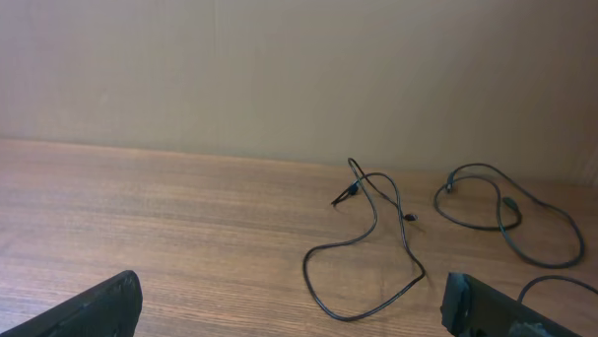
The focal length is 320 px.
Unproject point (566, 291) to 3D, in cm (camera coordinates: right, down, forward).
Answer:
(29.6, 13.5, 35.0)

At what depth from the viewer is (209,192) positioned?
1.667 feet

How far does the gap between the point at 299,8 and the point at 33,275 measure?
0.515 meters

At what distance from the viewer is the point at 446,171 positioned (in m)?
0.629

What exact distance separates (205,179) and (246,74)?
206mm

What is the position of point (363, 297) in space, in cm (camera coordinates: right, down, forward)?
(6.7, 13.4, 33.1)

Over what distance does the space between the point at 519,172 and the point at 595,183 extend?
0.141 meters

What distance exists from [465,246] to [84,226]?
50.1 centimetres

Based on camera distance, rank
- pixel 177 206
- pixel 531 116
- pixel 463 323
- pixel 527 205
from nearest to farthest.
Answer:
pixel 463 323, pixel 177 206, pixel 527 205, pixel 531 116

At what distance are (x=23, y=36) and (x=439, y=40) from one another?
2.480ft

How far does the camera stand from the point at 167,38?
0.571 metres

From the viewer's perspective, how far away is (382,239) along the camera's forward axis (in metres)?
0.419

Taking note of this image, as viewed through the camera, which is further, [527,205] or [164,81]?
[164,81]

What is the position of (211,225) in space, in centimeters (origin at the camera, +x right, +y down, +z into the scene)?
(-11.9, 7.7, 43.2)

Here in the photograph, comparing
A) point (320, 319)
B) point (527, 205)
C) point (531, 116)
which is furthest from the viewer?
point (531, 116)

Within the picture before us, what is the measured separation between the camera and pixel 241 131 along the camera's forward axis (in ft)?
2.078

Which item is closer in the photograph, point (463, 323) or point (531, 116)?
point (463, 323)

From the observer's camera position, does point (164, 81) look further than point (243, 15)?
Yes

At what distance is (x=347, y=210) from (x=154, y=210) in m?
0.282

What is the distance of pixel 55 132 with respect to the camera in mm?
671

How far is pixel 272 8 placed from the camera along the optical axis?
1.759 ft

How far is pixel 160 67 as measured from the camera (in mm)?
595

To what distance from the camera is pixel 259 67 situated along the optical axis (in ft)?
1.899
